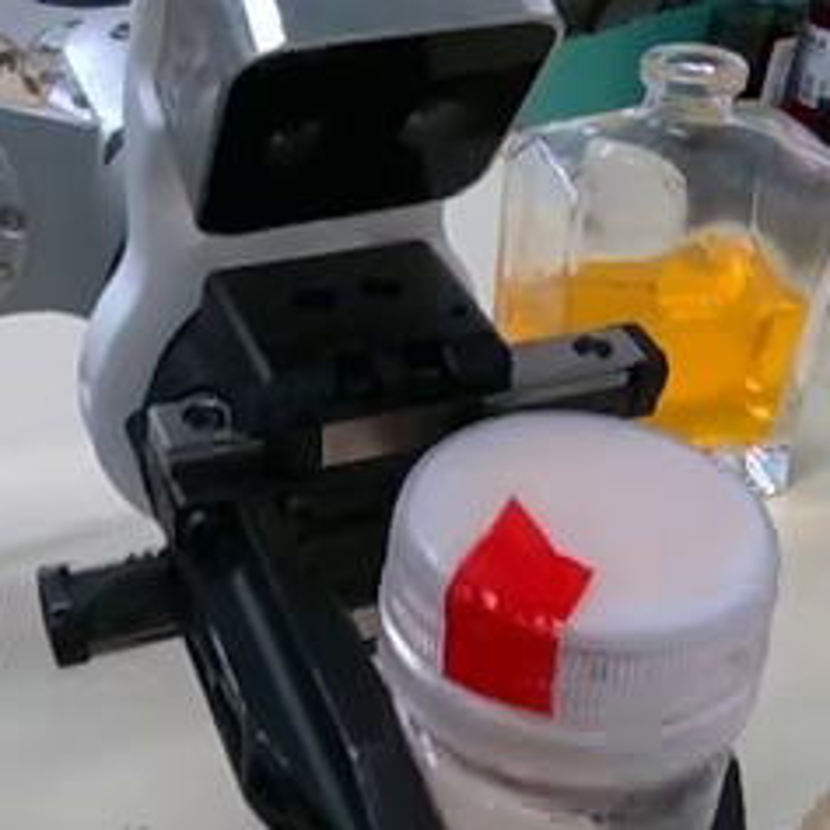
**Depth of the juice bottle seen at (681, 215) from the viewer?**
roughly 39.8 centimeters

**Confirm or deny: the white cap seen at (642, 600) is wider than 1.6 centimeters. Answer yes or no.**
yes

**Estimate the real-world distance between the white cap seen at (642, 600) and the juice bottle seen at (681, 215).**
roughly 30.9 centimeters

